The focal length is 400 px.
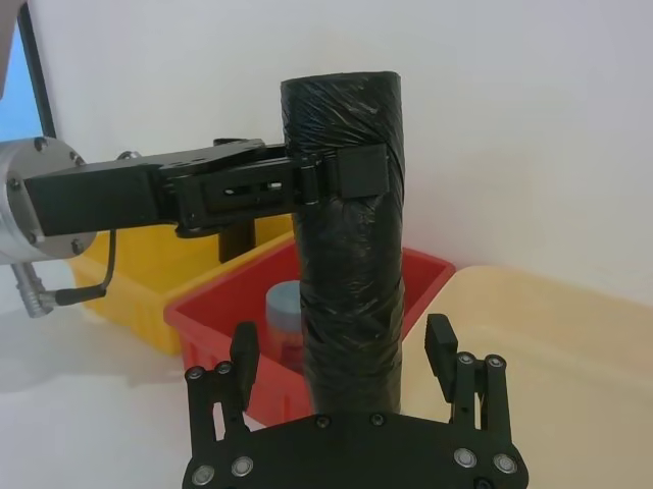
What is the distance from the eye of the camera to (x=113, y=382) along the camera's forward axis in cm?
34.4

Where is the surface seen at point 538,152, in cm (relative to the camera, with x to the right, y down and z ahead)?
(19.1, -8.4, 36.2)

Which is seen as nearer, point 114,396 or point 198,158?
point 198,158

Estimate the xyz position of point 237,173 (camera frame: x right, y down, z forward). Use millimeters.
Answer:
(-31, -24, 135)

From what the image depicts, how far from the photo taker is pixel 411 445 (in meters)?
0.103

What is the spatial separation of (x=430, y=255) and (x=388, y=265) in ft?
0.996

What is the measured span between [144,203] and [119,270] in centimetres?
35.7

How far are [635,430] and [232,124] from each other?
0.543 meters

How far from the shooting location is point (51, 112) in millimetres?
791

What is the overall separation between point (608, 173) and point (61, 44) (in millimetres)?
836

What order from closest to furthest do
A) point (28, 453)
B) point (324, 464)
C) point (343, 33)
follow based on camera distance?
point (324, 464)
point (28, 453)
point (343, 33)

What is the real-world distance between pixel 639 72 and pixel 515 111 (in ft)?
0.293

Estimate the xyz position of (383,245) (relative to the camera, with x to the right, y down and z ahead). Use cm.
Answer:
(2.2, 0.0, 15.9)

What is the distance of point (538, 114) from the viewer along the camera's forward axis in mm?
352

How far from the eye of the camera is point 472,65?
366 mm

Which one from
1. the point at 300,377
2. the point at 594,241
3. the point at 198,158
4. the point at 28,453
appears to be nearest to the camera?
the point at 198,158

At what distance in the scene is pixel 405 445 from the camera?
0.337 feet

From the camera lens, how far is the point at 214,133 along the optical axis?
571mm

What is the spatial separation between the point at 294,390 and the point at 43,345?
278mm

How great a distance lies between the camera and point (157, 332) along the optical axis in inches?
14.25

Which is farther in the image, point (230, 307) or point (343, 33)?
point (343, 33)

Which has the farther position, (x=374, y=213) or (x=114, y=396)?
(x=114, y=396)

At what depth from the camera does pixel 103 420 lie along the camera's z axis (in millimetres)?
311
